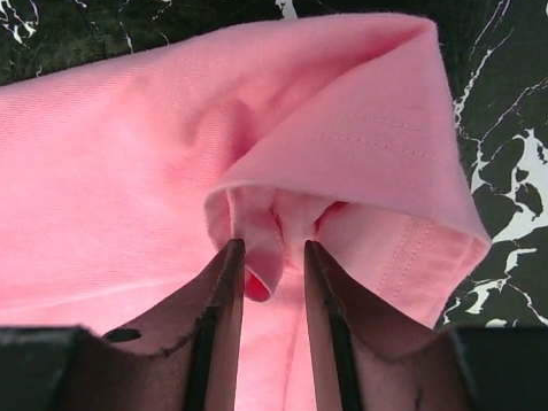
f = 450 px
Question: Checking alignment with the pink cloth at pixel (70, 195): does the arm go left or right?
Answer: left

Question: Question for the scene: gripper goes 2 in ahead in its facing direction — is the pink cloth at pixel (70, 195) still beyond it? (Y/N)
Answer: N

